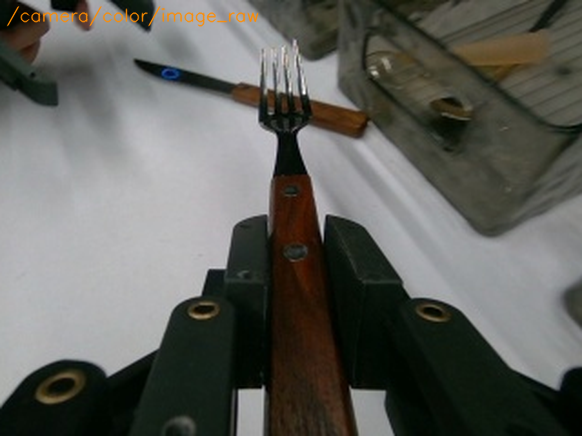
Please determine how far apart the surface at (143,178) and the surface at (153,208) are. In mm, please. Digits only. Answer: 27
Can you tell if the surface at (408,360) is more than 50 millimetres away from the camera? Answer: Yes.
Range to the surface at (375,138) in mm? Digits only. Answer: 253
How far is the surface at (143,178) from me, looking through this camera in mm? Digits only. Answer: 250
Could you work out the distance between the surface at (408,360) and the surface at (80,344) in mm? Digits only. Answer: 184
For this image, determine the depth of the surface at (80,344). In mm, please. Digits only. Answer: 192
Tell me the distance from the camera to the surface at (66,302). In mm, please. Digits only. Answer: 205
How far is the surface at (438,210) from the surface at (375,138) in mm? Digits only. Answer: 61
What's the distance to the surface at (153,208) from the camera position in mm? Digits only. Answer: 237
